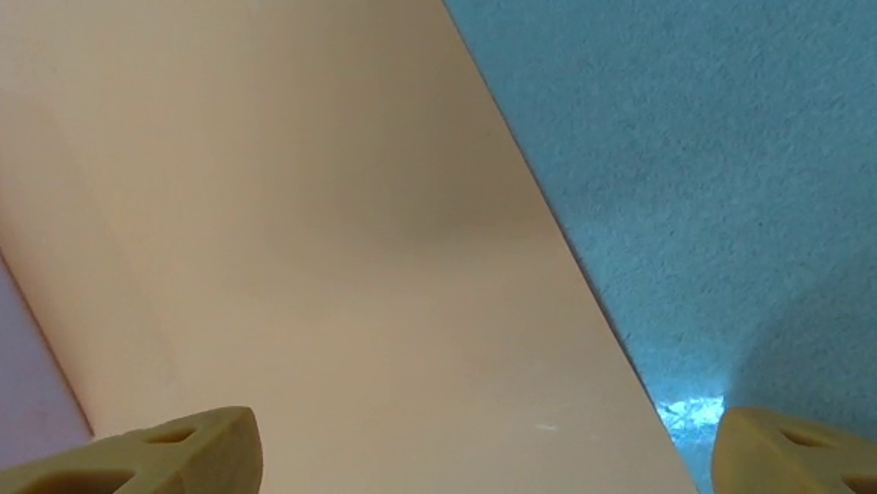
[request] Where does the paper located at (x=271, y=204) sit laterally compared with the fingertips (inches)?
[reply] 2.0in left
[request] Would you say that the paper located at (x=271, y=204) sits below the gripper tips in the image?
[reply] no
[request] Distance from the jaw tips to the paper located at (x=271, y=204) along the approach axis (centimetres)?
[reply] about 5.4cm
